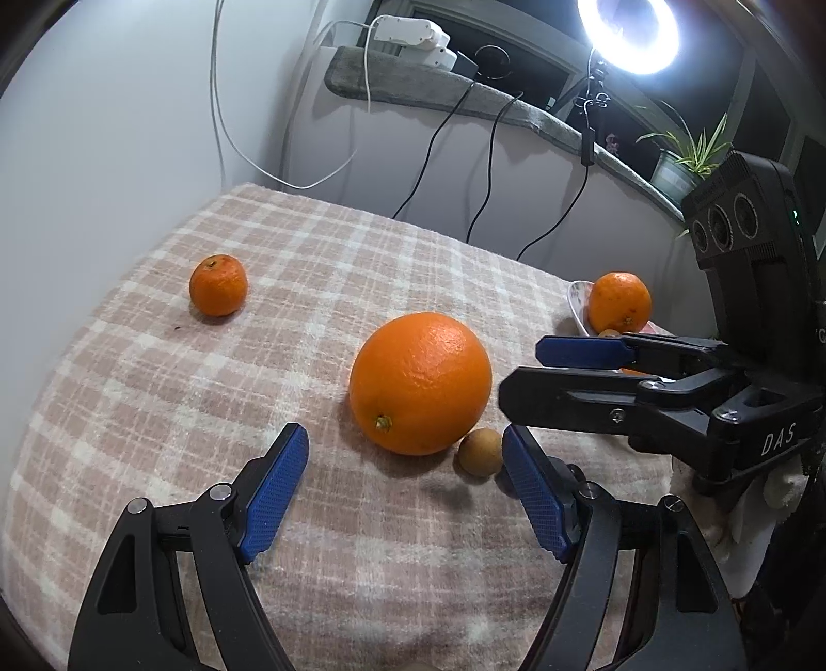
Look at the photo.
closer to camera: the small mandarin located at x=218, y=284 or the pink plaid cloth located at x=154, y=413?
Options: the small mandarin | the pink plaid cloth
the pink plaid cloth
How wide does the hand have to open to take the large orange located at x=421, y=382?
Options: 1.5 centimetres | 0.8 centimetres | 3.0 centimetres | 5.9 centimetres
5.9 centimetres
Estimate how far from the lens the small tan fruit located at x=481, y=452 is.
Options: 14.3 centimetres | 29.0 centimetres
14.3 centimetres
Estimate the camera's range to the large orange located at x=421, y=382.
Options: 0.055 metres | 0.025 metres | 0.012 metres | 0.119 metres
0.119 metres
